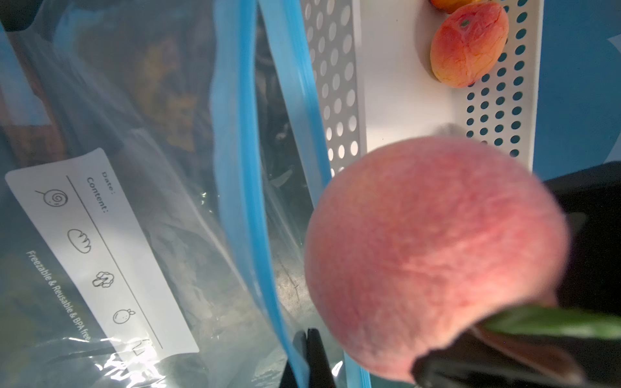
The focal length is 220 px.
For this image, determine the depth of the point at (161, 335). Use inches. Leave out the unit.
5.8
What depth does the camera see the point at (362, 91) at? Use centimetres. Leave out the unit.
12.2
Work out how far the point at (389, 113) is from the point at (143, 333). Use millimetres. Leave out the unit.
280
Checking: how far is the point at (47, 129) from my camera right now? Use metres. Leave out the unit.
0.108
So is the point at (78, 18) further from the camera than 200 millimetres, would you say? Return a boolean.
False
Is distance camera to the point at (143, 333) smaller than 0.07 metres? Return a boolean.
False
